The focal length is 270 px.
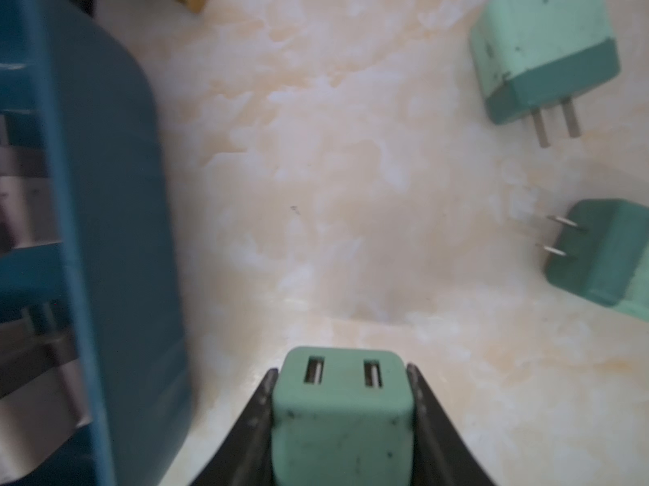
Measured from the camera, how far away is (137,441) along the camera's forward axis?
102 mm

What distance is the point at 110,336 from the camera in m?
0.094

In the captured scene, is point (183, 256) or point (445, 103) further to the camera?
point (183, 256)

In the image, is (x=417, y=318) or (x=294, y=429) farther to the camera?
(x=417, y=318)

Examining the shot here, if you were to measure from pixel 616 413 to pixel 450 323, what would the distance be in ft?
0.303

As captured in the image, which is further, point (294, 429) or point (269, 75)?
point (269, 75)

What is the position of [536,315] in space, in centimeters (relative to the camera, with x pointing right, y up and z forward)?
(10.5, -3.4, 12.9)

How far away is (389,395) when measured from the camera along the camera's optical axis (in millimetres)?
67

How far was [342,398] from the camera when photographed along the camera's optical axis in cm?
6.6

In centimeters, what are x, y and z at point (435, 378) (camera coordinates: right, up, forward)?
(5.8, -6.6, 14.0)

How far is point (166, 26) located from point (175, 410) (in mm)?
176

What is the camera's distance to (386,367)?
7.7cm

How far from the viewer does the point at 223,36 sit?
0.449 ft

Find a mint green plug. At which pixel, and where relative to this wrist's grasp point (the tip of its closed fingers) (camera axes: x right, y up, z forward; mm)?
[342,421], offset (-2, 10, -31)

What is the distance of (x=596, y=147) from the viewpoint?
118 millimetres

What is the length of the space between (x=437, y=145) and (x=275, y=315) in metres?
0.115

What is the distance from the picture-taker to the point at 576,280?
105 millimetres

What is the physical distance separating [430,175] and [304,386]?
0.105 meters
